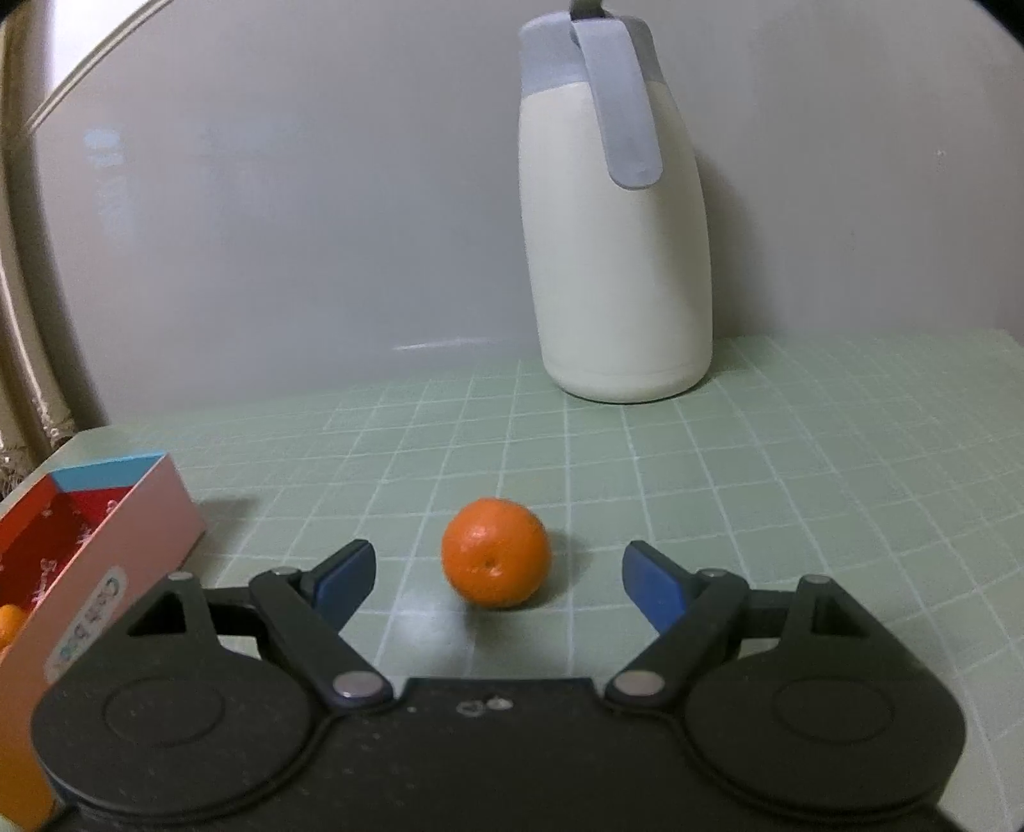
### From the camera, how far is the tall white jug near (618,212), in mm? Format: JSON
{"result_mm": 244}

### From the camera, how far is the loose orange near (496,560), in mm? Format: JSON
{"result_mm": 164}

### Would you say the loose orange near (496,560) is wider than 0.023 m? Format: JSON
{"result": true}

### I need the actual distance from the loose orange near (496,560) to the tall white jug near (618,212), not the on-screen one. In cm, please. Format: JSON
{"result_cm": 20.1}

